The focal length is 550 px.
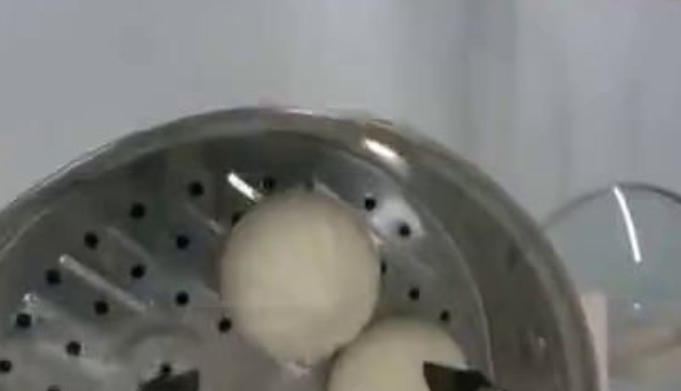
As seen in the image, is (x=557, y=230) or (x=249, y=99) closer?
(x=249, y=99)

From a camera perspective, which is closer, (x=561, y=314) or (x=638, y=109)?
(x=561, y=314)

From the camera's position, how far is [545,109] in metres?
0.509

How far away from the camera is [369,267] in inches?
9.63

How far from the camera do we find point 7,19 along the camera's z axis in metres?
0.346

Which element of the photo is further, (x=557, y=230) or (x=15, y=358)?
(x=557, y=230)

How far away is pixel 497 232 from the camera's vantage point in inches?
9.62

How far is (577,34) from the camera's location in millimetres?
518

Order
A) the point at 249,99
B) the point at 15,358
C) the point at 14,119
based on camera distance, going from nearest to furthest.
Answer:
the point at 15,358 < the point at 14,119 < the point at 249,99

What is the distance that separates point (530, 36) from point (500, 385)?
1.045ft

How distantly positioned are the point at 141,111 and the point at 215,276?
0.179 m

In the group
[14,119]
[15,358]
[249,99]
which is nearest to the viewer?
[15,358]

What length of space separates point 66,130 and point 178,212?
17.0 centimetres

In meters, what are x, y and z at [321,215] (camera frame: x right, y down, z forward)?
(-0.009, 0.009, 0.238)

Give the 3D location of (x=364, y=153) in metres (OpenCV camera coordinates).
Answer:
(0.011, -0.020, 0.270)

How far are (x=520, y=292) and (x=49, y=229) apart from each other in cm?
21.7

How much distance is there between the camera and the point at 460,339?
30.8cm

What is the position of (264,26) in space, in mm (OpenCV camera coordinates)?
(-57, -124, 413)

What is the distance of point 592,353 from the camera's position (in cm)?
24.4

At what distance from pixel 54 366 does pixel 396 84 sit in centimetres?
32.8

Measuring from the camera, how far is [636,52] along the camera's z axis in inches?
21.42

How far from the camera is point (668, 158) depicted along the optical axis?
562mm

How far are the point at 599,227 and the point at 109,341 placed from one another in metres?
0.455
